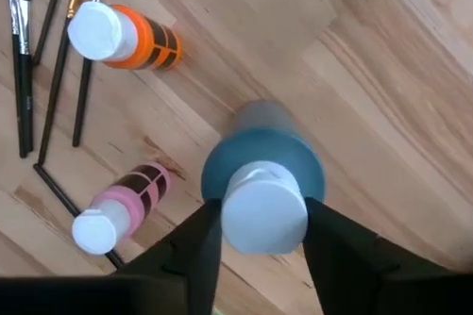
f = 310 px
Does the orange bottle at 115,37 come before or after the image centre in a left-to-right scan? before
From the point of view of a person staring straight into this camera, is the orange bottle at 115,37 toward their left or right? right
If you slide a card upward over the picture from the bottom, which of the orange bottle at 115,37 or the pink bottle at 108,223 disappears sooner? the pink bottle
